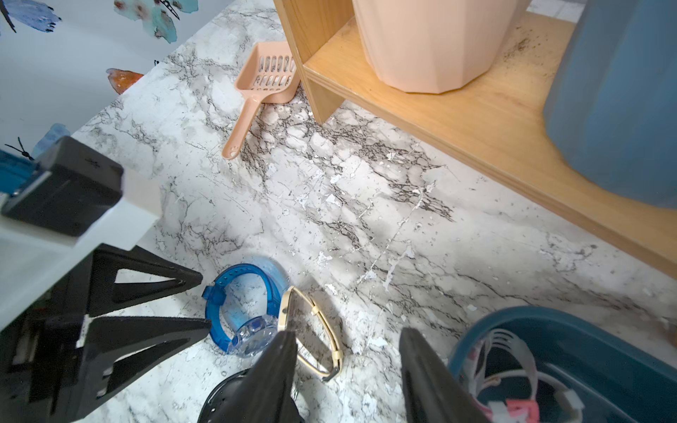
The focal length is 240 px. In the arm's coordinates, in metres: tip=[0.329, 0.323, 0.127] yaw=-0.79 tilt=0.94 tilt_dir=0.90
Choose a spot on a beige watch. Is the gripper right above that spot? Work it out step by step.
Beige watch: at (335, 344)
Where the gripper would land: (363, 341)
Gap right in the picture ≈ -0.021 m
Gap up in the picture ≈ -0.002 m
Picture right, in the arm's axes = (cos(yaw), sin(yaw)) = (cos(-0.79), sin(-0.79)) = (0.704, -0.710)
Picture up, in the arm's axes = (-sin(yaw), cos(yaw)) = (0.710, 0.704)
Move = gap right × picture right + gap up × picture up = -0.021 × (0.704, -0.710) + (-0.002) × (0.710, 0.704) = (-0.016, 0.014) m
New position = tip + move = (0.329, 0.323) + (-0.016, 0.014) = (0.313, 0.337) m
Distance to move = √((-0.016)² + 0.014²) = 0.021 m
Lined up (within 0.02 m)? 0.021 ≥ 0.02, so no
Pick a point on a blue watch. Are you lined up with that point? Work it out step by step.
Blue watch: at (255, 333)
Where the gripper would land: (363, 341)
Gap right in the picture ≈ -0.081 m
Gap up in the picture ≈ 0.005 m
Picture right, in the arm's axes = (cos(yaw), sin(yaw)) = (cos(-0.79), sin(-0.79)) = (0.704, -0.710)
Picture up, in the arm's axes = (-sin(yaw), cos(yaw)) = (0.710, 0.704)
Move = gap right × picture right + gap up × picture up = -0.081 × (0.704, -0.710) + 0.005 × (0.710, 0.704) = (-0.053, 0.061) m
New position = tip + move = (0.329, 0.323) + (-0.053, 0.061) = (0.276, 0.384) m
Distance to move = √((-0.053)² + 0.061²) = 0.081 m
Lined up (within 0.02 m)? 0.081 ≥ 0.02, so no
